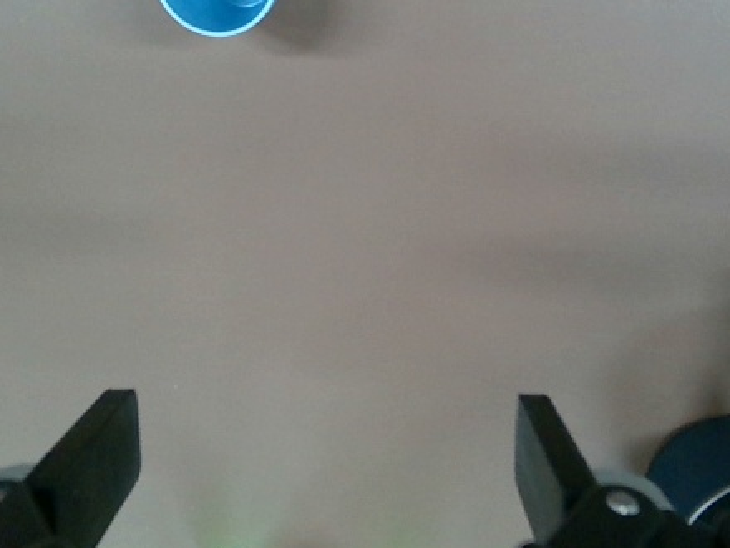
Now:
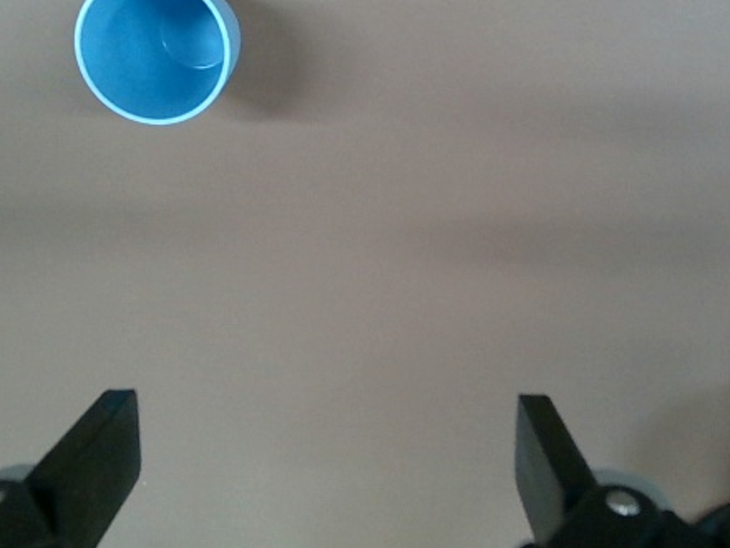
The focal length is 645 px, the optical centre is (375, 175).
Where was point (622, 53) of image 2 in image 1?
[607, 4]
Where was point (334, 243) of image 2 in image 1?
[353, 166]
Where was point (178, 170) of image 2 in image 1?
[220, 96]
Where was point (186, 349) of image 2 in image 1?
[219, 260]
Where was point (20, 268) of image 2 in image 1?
[78, 182]
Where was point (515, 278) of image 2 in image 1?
[510, 203]
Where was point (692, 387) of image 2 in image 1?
[666, 310]
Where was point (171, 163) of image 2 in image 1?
[215, 90]
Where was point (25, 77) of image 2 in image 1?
[93, 10]
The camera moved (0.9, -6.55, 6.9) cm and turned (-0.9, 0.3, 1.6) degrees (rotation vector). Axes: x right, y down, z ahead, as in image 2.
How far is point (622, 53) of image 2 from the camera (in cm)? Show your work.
Match in image 1: (607, 4)
Lens distortion: small
With the camera's turn undone = (607, 4) rotated by (0.9, -0.3, -1.6) degrees = (599, -13)
Parallax in y = -13 − 53 = -66 px
Pixels from centre = -13 − 175 = -188 px
Depth = (focal length × move down − pixels from centre × move ahead) ÷ parallax = (645 × (-6.55) − (-188) × 6.9) ÷ (-66) = (-4224.75 − (-1297.2)) ÷ (-66) = -2927.55 ÷ (-66) = 44.4 cm
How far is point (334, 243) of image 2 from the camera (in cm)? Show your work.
Match in image 1: (353, 166)
Lens distortion: small
With the camera's turn undone = (353, 166) rotated by (0.9, -0.3, -1.6) degrees = (349, 157)
Parallax in y = 157 − 243 = -86 px
Pixels from centre = 157 − 175 = -18 px
Depth = (focal length × move down − pixels from centre × move ahead) ÷ parallax = (645 × (-6.55) − (-18) × 6.9) ÷ (-86) = (-4224.75 − (-124.2)) ÷ (-86) = -4100.55 ÷ (-86) = 47.7 cm
